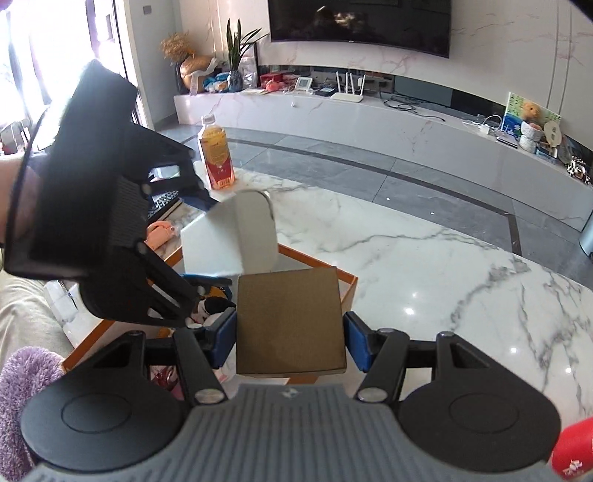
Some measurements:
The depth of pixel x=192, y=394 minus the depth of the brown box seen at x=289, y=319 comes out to -7 cm.
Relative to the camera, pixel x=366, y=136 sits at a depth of 158 cm.
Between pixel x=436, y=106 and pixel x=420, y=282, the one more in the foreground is pixel x=420, y=282.
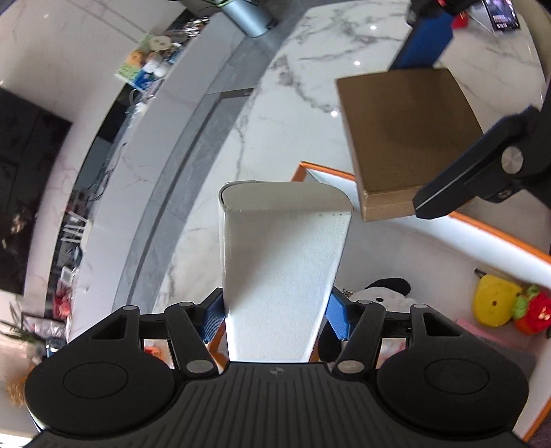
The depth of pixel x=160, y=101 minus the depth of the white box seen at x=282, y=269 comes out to 121 cm.
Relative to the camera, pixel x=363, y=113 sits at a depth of 7 cm.
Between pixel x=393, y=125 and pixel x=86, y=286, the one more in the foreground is pixel x=393, y=125.
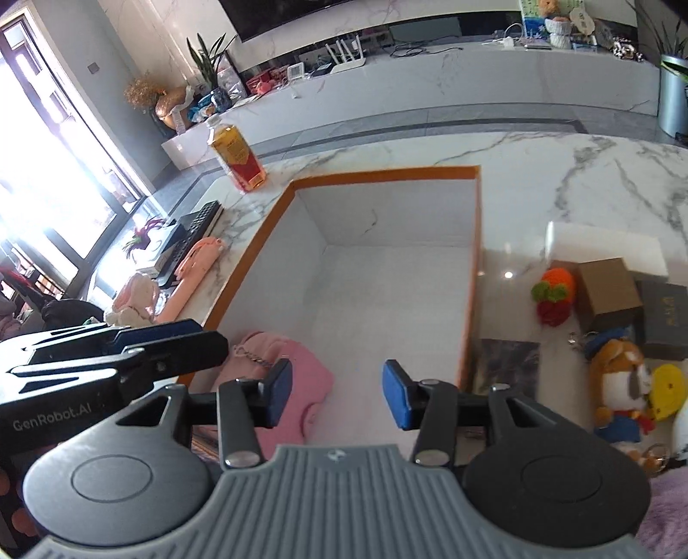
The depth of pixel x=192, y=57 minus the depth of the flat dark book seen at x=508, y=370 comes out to 128 cm.
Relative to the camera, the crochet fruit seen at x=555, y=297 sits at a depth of 24 cm.
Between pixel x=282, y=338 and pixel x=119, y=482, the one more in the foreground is pixel x=119, y=482.
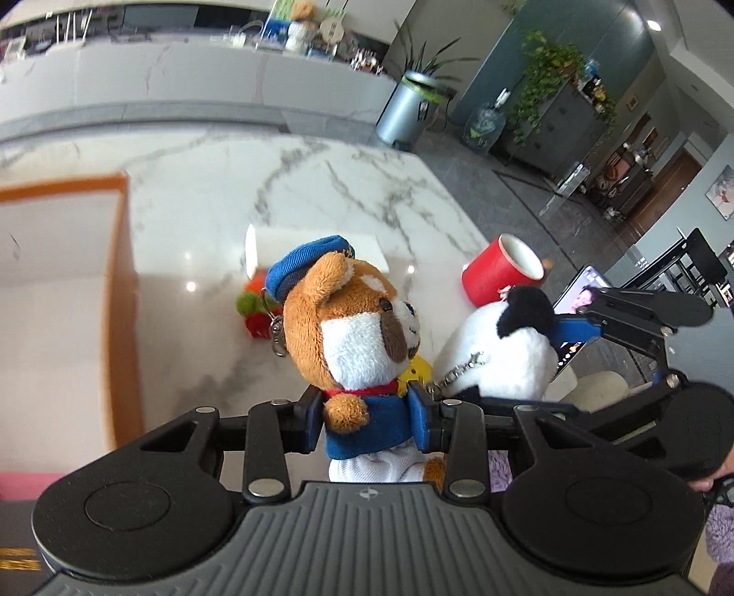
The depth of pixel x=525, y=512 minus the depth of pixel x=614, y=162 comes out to -356 cm.
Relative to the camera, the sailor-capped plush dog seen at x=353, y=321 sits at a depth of 13 cm.
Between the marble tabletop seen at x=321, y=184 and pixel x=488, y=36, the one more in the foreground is the marble tabletop seen at x=321, y=184.
